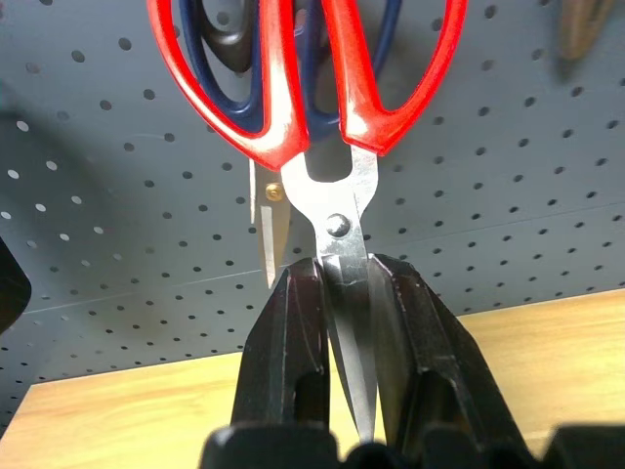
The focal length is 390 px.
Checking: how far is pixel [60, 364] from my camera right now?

Roughly 34.7 cm from the viewpoint.

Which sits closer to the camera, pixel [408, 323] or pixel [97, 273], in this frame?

Pretty sure it's pixel [408, 323].

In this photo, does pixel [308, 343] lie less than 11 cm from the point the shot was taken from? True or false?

True.

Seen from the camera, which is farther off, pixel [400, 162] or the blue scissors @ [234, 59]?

Pixel [400, 162] is further away.

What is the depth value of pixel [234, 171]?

Pixel [234, 171] sits about 22.0 cm away.

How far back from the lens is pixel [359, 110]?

I'd say 9.5 cm.

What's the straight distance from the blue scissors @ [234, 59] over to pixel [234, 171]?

It's about 7.3 cm.

